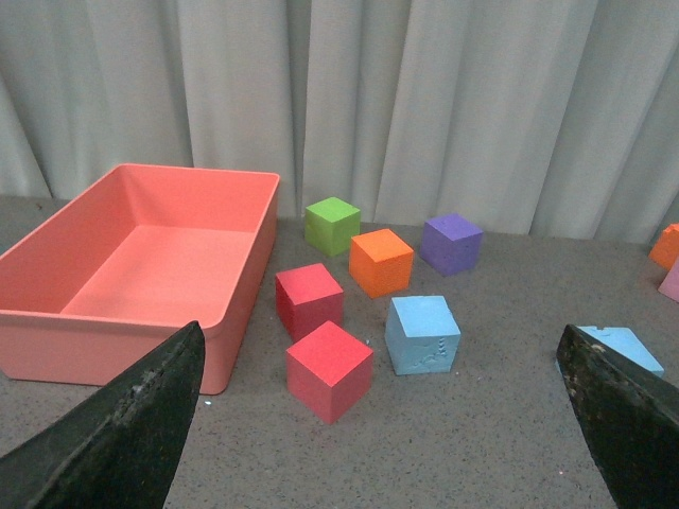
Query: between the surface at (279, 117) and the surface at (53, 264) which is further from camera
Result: The surface at (279, 117)
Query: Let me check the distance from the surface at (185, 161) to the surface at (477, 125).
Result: 47.6 centimeters
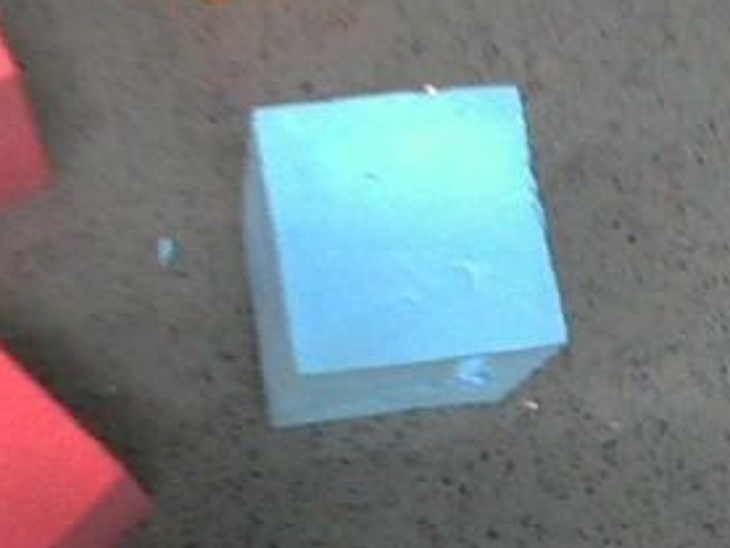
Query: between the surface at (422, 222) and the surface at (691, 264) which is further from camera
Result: The surface at (691, 264)
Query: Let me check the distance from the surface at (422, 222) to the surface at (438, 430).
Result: 6.8 centimeters
